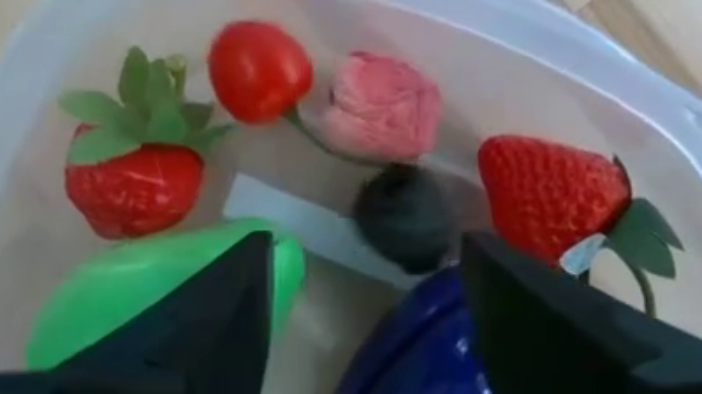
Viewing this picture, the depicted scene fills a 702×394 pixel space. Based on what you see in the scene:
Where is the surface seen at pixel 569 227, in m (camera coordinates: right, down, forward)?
(0.046, 0.006, 0.125)

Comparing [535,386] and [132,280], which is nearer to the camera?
[535,386]

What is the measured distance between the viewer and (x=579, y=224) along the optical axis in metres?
0.125

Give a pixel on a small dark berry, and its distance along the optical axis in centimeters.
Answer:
[403,218], 14.3 centimeters

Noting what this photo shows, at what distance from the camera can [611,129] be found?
0.151 meters

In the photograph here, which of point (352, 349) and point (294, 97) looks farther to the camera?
point (352, 349)

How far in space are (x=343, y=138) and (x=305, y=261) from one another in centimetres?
3.9

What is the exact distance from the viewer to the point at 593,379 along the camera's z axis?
6.7 cm

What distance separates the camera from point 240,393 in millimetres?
81

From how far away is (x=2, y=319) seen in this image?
15.7 centimetres

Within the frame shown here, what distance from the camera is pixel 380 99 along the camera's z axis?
13.0cm

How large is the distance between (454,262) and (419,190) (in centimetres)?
2.1

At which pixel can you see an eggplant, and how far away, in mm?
(402, 364), 131 mm

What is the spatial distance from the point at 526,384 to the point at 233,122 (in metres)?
0.098

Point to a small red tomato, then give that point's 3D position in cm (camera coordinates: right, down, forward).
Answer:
(259, 67), at (-2.1, -2.9, 12.6)

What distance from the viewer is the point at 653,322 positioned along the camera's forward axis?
72 millimetres

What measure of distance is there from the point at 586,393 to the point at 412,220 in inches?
3.07

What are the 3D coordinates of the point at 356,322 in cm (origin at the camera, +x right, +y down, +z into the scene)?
(0.1, 3.4, 15.8)

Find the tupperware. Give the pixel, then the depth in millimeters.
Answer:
[699,173], 154 millimeters

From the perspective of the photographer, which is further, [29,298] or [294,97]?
[29,298]

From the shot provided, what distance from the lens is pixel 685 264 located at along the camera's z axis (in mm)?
160
